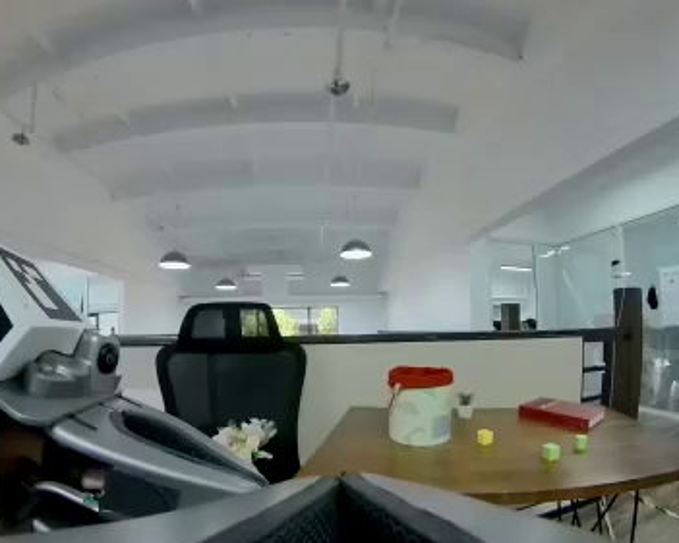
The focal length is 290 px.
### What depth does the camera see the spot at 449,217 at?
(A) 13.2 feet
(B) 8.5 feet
A

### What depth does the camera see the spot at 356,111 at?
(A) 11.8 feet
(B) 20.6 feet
A

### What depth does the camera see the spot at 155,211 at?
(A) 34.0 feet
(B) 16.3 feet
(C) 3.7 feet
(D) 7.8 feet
B

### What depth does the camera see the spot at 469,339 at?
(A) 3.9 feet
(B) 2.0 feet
A

